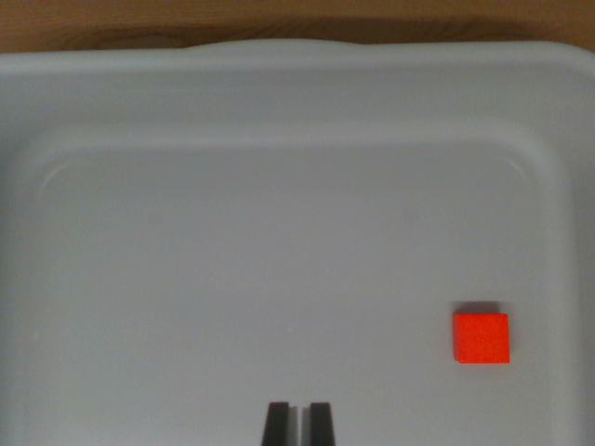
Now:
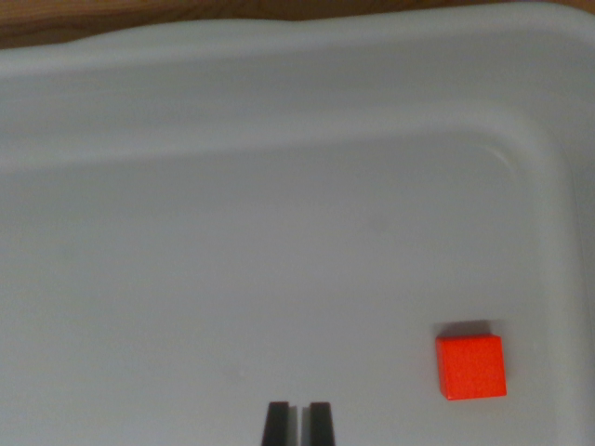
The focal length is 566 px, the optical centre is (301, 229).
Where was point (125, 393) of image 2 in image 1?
[191, 340]
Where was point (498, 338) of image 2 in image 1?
[505, 316]
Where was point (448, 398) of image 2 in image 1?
[460, 361]
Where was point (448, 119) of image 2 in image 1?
[474, 132]
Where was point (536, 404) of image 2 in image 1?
[534, 375]
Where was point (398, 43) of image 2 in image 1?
[442, 66]
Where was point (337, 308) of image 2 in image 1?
[371, 283]
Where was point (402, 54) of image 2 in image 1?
[443, 75]
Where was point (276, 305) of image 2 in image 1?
[321, 276]
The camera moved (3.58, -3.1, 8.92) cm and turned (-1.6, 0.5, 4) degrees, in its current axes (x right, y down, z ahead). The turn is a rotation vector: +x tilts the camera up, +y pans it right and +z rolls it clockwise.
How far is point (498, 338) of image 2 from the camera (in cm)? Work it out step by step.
In image 1: (505, 316)
Lens distortion: small
Without the rotation = (505, 316) rotated by (1.6, -0.5, -4) degrees = (504, 286)
Parallax in y = 286 − 338 = -52 px
Pixels from centre = 286 − 229 = 57 px
Depth = (focal length × move down − pixels from centre × move ahead) / parallax = (566 × (-3.1) − 57 × 8.92) / (-52) = (-1754.6 − 508.44) / (-52) = -2263.04 / (-52) = 43.5 cm
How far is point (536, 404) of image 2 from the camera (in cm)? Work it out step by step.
In image 1: (534, 375)
Lens distortion: small
Without the rotation = (534, 375) rotated by (1.6, -0.5, -4) degrees = (536, 342)
Parallax in y = 342 − 404 = -62 px
Pixels from centre = 342 − 229 = 113 px
Depth = (focal length × move down − pixels from centre × move ahead) / parallax = (566 × (-3.1) − 113 × 8.92) / (-62) = (-1754.6 − 1007.96) / (-62) = -2762.56 / (-62) = 44.6 cm
